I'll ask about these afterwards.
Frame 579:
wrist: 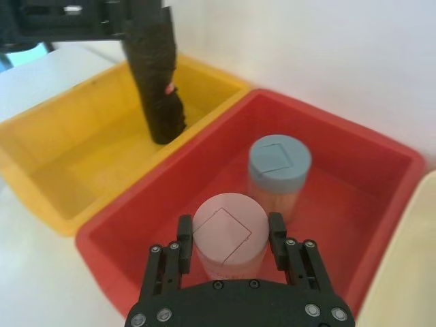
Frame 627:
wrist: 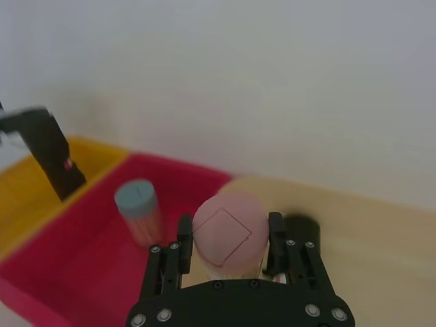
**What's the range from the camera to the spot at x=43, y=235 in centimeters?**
36.0 cm

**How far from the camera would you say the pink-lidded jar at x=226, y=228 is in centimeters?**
16.1 cm

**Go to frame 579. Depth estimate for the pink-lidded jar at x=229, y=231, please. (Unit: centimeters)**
16.0 cm

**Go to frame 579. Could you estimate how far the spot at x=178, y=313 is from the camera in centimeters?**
10.0 cm

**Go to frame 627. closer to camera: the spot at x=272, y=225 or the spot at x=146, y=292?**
the spot at x=146, y=292

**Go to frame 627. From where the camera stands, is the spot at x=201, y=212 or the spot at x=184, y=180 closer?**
the spot at x=201, y=212

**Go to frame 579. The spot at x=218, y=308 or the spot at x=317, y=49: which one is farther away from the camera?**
the spot at x=317, y=49

